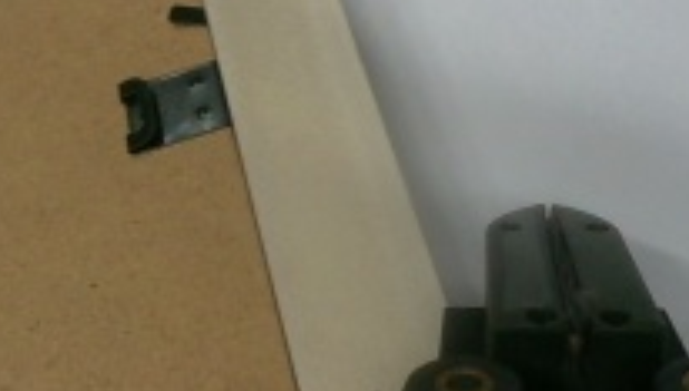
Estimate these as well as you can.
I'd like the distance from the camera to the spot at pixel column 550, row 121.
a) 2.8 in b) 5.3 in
b

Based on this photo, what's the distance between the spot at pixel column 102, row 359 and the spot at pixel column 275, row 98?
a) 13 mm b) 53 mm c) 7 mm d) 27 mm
b

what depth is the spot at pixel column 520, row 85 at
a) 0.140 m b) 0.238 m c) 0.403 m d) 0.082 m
a

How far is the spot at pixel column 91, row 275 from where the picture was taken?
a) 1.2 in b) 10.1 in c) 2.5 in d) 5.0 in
d

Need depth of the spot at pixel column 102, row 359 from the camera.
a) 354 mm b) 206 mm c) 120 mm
c

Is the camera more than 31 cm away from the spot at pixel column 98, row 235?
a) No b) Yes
a

